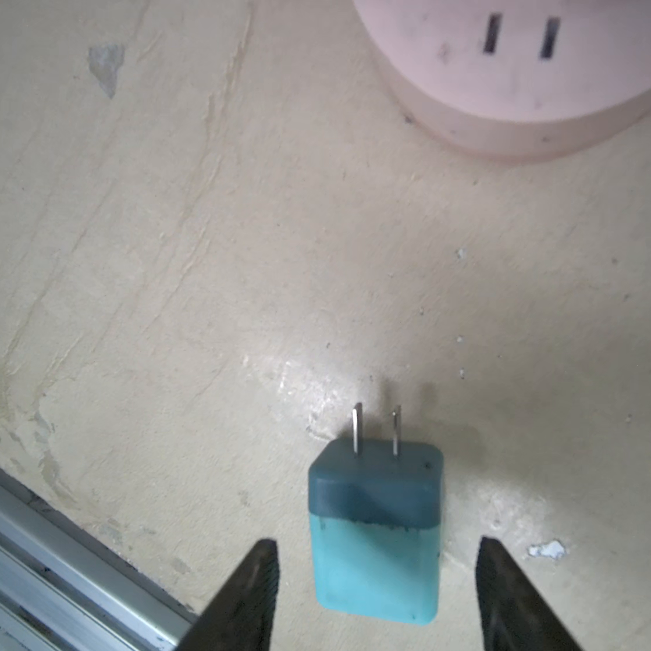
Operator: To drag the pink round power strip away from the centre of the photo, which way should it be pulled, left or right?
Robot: Right.
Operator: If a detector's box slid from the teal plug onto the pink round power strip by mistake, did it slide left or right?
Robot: Right.
